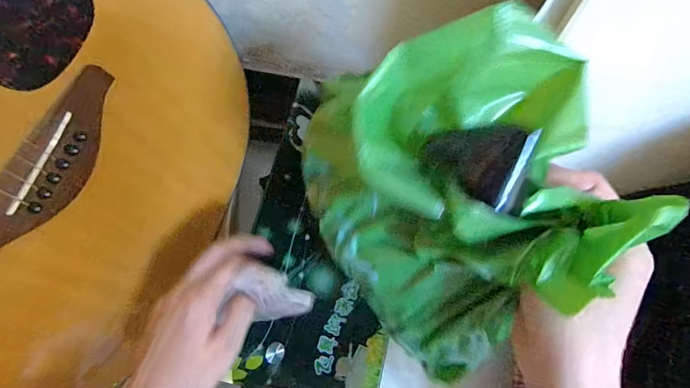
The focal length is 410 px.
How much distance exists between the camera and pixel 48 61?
26.5cm

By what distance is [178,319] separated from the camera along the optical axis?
0.960 ft

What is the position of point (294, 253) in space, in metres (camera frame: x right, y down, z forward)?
(-0.056, 0.067, 0.464)

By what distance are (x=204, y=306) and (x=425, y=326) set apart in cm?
15.8

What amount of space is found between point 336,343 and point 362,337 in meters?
0.040

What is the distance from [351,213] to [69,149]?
195mm

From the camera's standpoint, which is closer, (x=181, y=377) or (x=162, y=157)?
(x=181, y=377)

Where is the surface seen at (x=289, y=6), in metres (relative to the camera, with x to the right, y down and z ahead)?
(-0.057, -0.192, 0.421)

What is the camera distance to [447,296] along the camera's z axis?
266 mm

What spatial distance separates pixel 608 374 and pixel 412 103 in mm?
156

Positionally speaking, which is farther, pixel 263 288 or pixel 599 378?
pixel 263 288

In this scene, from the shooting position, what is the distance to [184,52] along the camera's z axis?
1.145ft

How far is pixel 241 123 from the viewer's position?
44.4 cm

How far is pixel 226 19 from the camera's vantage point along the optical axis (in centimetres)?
44.2

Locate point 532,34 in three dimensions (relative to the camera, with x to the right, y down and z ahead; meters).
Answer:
(0.086, -0.073, 0.189)

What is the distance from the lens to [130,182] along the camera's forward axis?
1.105ft

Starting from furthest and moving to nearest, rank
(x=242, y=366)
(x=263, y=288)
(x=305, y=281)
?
(x=305, y=281) > (x=242, y=366) > (x=263, y=288)

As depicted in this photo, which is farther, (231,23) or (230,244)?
(231,23)

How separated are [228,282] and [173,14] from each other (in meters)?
0.217

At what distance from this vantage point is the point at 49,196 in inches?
10.63

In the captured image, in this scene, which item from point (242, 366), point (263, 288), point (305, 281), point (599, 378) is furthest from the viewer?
point (305, 281)

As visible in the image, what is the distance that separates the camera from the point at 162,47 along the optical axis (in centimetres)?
33.0

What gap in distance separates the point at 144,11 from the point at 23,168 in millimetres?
140
